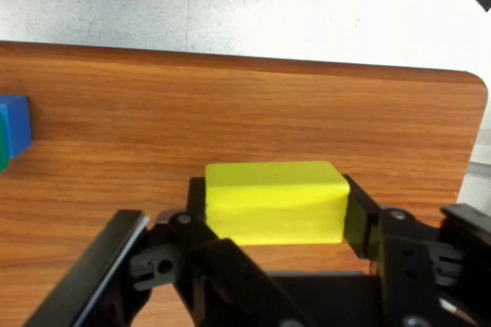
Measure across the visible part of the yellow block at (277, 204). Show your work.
Real size ~ 3.9 cm
Edge pixels: (276, 162), (278, 244)
Size in pixels = sqrt((278 - 276)**2 + (244 - 162)**2) = 82 px
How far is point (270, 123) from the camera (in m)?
0.223
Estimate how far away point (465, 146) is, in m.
0.244
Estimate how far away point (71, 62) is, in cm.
20.0
